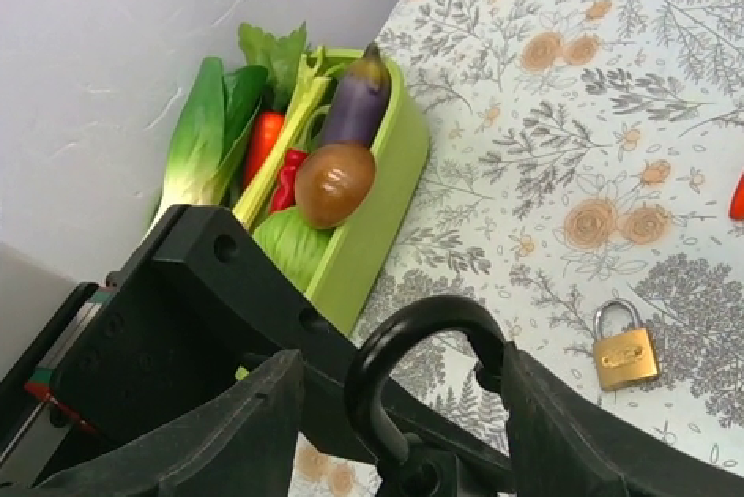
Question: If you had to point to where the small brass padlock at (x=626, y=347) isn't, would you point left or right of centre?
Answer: left

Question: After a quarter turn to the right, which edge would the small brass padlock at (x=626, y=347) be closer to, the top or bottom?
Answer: bottom

